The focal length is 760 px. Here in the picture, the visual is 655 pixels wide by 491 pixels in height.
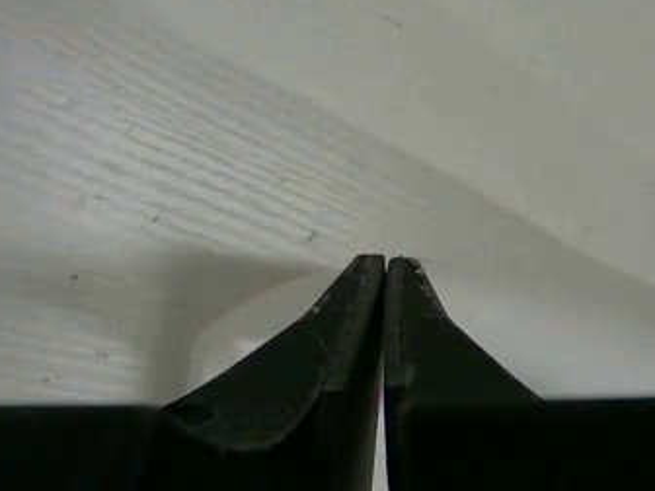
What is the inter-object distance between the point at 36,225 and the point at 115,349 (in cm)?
4.4

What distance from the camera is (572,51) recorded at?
331 mm

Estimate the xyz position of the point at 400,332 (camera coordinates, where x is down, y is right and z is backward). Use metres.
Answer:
(0.012, 0.010, -0.103)

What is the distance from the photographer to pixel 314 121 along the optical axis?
0.870 ft

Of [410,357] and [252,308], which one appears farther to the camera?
[252,308]

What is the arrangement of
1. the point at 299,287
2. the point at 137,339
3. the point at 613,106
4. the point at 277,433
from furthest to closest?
the point at 613,106, the point at 299,287, the point at 137,339, the point at 277,433

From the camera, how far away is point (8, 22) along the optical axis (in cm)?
21.3

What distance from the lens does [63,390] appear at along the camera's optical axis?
9.00 inches

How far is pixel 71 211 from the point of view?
0.23 metres

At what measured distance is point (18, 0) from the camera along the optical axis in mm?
214

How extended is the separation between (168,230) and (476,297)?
13.3 cm

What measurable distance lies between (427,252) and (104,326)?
0.405 ft

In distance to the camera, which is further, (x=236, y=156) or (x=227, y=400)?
(x=236, y=156)

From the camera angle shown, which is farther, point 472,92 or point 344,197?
point 472,92

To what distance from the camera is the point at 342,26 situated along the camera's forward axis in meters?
0.27

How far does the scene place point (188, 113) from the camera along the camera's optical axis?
0.793ft

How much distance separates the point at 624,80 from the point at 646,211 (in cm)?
6.7

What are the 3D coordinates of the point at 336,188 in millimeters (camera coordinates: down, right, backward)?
(-21, 4, -272)

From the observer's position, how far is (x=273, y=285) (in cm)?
26.2

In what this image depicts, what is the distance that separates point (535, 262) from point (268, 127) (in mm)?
140

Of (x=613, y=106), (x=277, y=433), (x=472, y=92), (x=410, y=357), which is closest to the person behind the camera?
(x=277, y=433)

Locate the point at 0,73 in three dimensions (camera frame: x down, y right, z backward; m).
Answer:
(-0.047, -0.088, -0.213)

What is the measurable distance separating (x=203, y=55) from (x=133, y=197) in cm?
5.0
